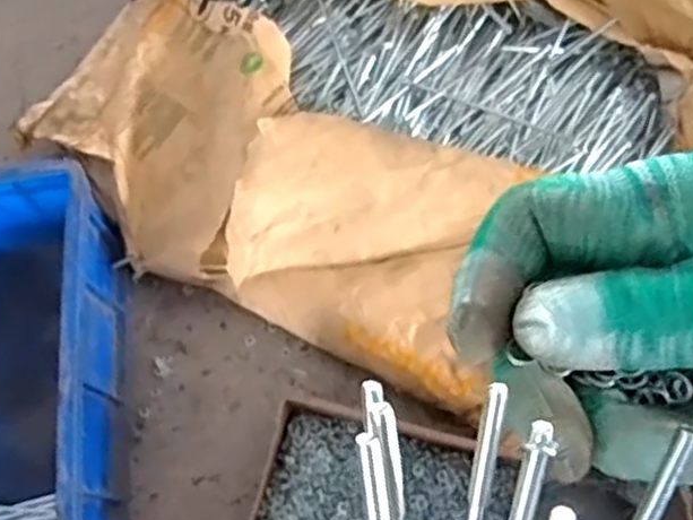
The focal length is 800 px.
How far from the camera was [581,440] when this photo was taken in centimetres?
20.9

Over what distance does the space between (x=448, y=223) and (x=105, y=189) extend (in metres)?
0.356

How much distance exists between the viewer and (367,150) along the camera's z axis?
29.95 inches

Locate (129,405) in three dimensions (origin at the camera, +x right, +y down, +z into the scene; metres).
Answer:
(-0.214, 0.143, 0.804)

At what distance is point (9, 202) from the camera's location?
2.543 feet

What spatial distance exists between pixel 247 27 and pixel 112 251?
0.884 feet

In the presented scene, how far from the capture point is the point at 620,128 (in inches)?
33.10

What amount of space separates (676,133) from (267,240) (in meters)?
0.440

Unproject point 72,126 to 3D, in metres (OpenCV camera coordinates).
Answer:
(-0.285, -0.141, 0.841)

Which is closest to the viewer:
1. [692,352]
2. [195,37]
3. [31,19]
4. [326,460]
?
[692,352]

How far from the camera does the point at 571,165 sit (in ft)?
2.729

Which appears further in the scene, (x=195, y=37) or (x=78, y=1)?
(x=78, y=1)

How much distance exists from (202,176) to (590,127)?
41.1 cm

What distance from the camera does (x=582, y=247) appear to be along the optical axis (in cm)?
22.2

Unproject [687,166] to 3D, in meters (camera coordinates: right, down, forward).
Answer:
(0.093, -0.025, 0.212)

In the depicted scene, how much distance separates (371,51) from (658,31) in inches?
12.11

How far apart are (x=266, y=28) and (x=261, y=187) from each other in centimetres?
18.1

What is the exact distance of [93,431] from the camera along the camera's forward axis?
2.390 ft

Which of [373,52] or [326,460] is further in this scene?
[373,52]

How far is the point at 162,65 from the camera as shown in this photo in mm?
847

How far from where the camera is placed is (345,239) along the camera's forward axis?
0.782 m

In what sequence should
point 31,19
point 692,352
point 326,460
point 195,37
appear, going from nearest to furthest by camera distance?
point 692,352 → point 326,460 → point 195,37 → point 31,19

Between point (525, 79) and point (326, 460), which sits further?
point (525, 79)
